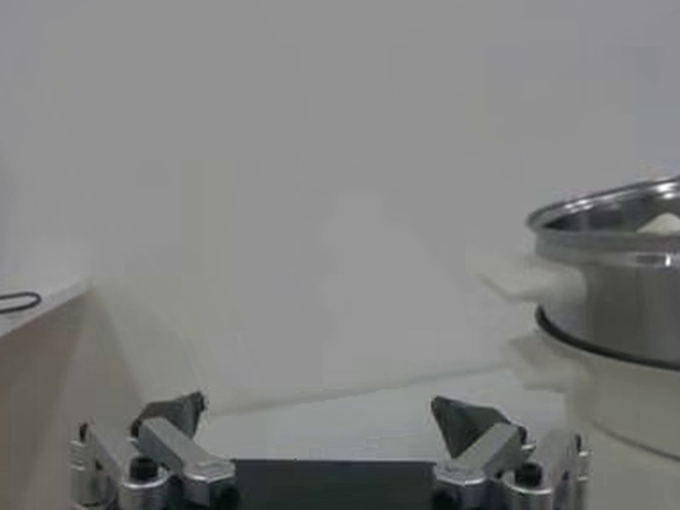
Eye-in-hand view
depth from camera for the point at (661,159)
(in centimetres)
Approximately 70.4 centimetres.

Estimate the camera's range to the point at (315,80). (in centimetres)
Approximately 69.9 centimetres.

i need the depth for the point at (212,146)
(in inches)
Approximately 27.9 inches.

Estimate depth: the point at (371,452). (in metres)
Approximately 0.588 metres.

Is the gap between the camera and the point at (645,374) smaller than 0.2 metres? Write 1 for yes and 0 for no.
0

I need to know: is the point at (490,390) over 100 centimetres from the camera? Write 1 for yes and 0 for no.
0

